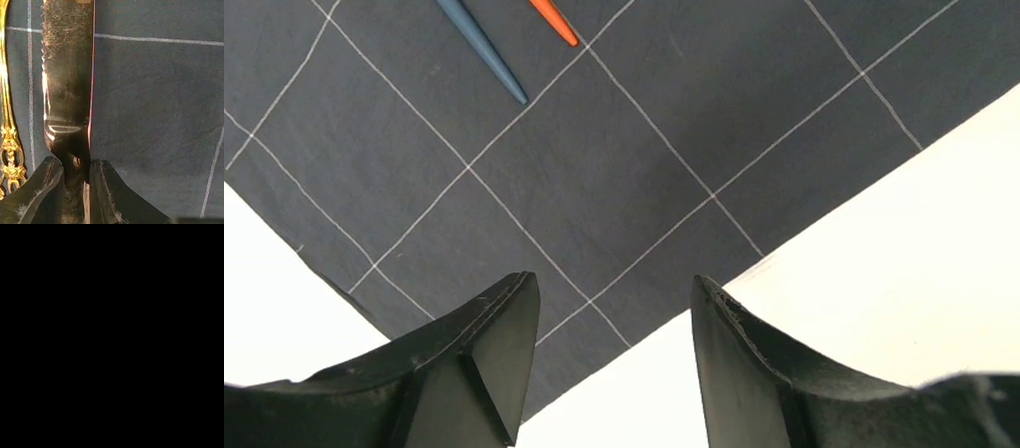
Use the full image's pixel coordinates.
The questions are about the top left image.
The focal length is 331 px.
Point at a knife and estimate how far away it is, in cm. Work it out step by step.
Location: (70, 26)
Edge pixels: (43, 111), (90, 112)
Apparent size = √((90 - 43)² + (112 - 111)²) = 47 px
Physical size ≈ 1.9 cm
Depth = focal length · physical size / apparent size = 331 · 1.9 / 47 = 13.4 cm
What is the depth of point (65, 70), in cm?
12.9
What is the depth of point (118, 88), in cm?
14.4
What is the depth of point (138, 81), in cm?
14.2
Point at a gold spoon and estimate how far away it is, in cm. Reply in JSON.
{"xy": [3, 51], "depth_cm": 14.2}
